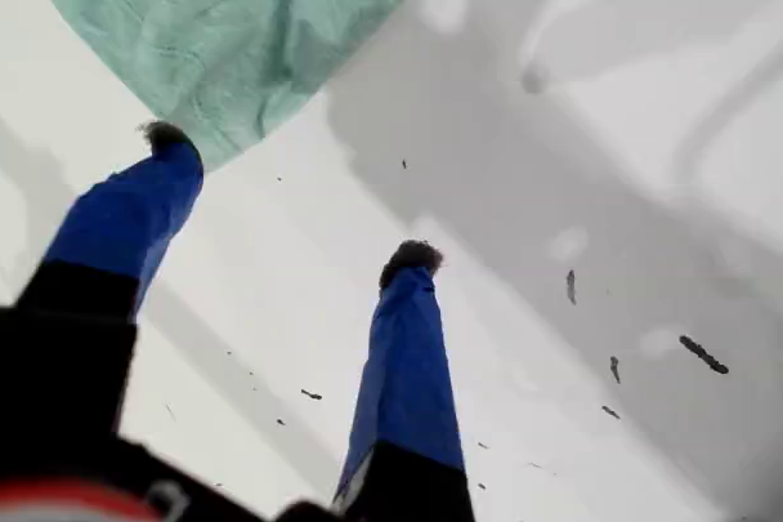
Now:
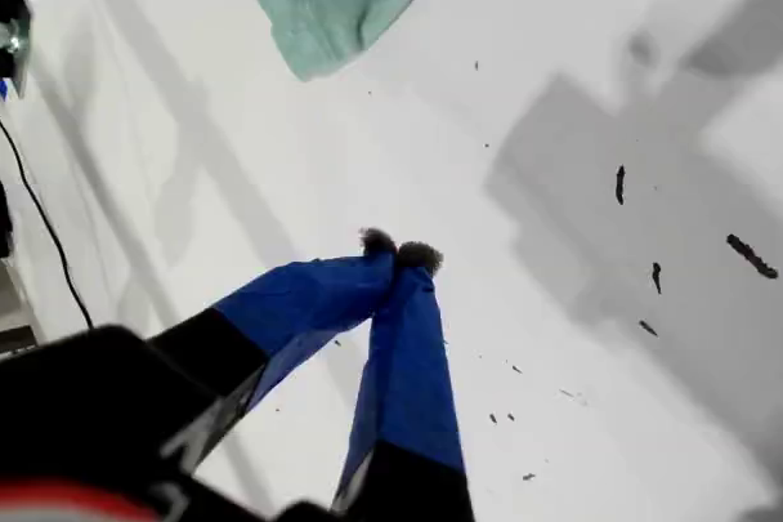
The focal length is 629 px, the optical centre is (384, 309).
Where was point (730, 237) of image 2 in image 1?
[683, 338]
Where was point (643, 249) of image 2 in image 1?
[599, 343]
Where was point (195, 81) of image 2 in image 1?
[40, 147]
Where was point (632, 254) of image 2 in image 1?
[590, 348]
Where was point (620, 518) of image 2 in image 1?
out of view
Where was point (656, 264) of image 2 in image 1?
[613, 358]
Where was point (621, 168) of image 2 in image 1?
[571, 272]
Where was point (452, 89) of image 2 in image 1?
[376, 189]
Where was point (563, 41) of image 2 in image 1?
[497, 155]
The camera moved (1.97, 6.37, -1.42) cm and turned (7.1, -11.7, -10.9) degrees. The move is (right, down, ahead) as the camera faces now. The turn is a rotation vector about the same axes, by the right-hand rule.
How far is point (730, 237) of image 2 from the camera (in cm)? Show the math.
Match in image 1: (683, 338)
Lens distortion: small
Without the rotation = (683, 338) rotated by (-7.1, 11.7, 10.9) degrees = (847, 505)
Parallax in y = 505 - 237 = 268 px
Pixels from centre = 505 - 309 = 196 px
Depth = (focal length × move down - pixels from centre × move ahead) / parallax = (629 × 6.37 - 196 × (-1.42)) / 268 = (4006.73 - (-278.32)) / 268 = 4285.05 / 268 = 16.0 cm
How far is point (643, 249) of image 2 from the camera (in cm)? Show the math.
Match in image 1: (599, 343)
Lens distortion: small
Without the rotation = (599, 343) rotated by (-7.1, 11.7, 10.9) degrees = (741, 488)
Parallax in y = 488 - 249 = 239 px
Pixels from centre = 488 - 309 = 179 px
Depth = (focal length × move down - pixels from centre × move ahead) / parallax = (629 × 6.37 - 179 × (-1.42)) / 239 = (4006.73 - (-254.18)) / 239 = 4260.91 / 239 = 17.8 cm
